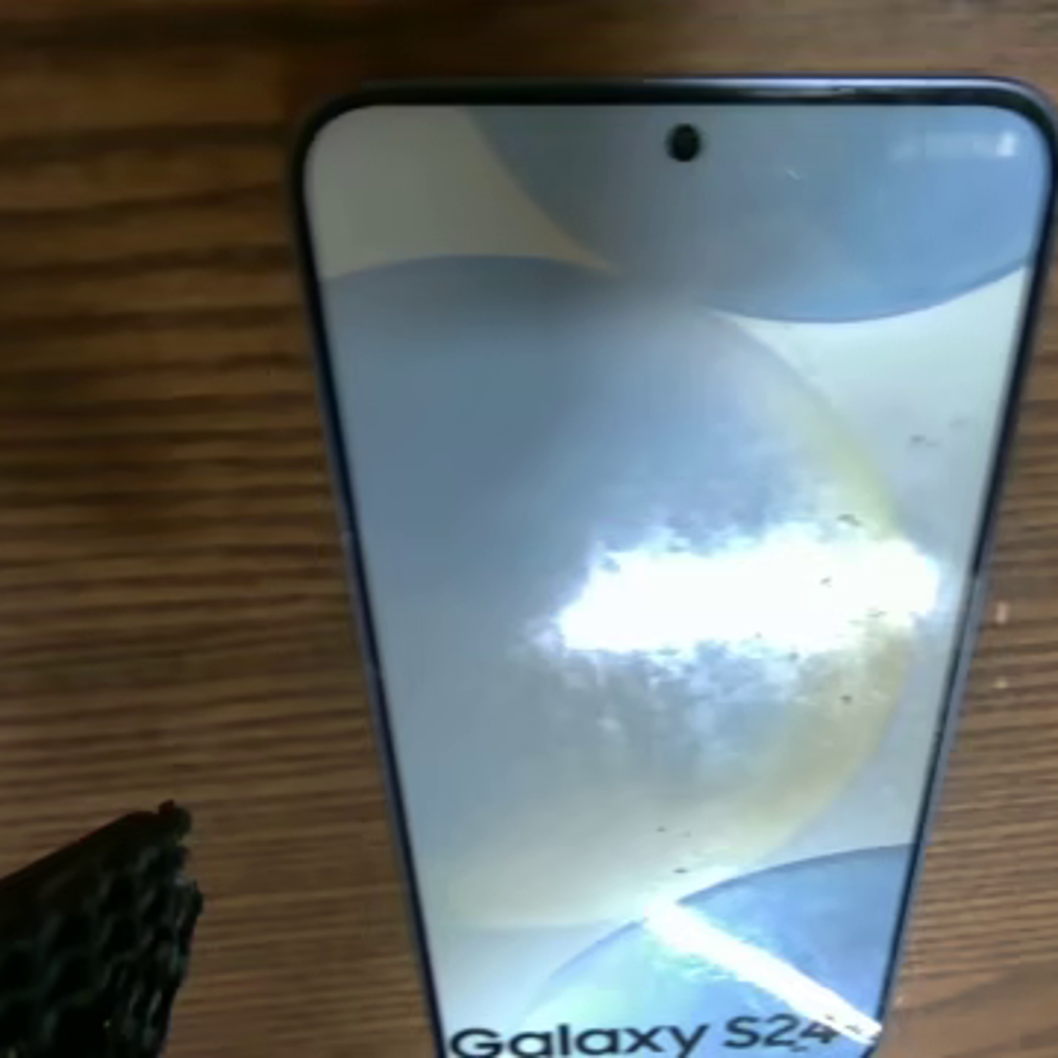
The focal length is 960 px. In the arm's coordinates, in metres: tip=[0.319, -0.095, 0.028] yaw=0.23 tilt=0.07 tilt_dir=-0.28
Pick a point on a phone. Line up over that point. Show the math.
Phone: pixel (680, 283)
Where the gripper would land: (624, 680)
Error right in the picture ≈ 0.006 m
Error up in the picture ≈ 0.051 m
Picture right, in the arm's axes = (cos(yaw), sin(yaw)) = (cos(0.23), sin(0.23)) = (0.974, 0.228)
Picture up, in the arm's axes = (-sin(yaw), cos(yaw)) = (-0.228, 0.974)
Move = error right × picture right + error up × picture up = 0.006 × (0.974, 0.228) + 0.051 × (-0.228, 0.974) = (-0.006, 0.051) m
Target = tip + move = (0.319, -0.095) + (-0.006, 0.051) = (0.313, -0.044) m
Distance to move = √((-0.006)² + 0.051²) = 0.051 m
Lined up already (within 0.02 m)? 0.051 ≥ 0.02, so no
